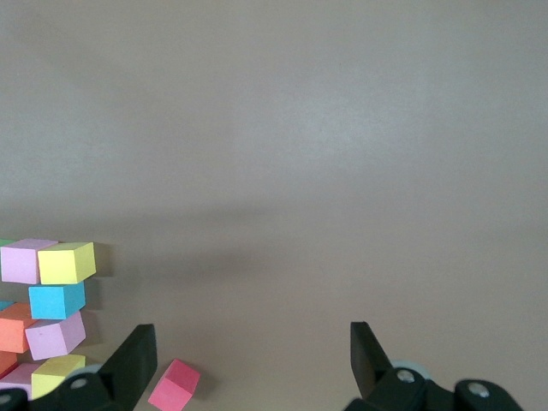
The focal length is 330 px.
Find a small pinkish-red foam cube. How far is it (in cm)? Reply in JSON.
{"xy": [175, 387], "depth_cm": 58.7}
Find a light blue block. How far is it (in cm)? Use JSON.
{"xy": [52, 301], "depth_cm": 56.8}
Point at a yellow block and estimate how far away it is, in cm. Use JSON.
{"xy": [65, 263], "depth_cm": 55.8}
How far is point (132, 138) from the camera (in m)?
0.587
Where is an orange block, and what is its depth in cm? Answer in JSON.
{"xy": [15, 318], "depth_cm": 58.1}
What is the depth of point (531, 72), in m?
0.559
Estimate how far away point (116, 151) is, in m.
0.590
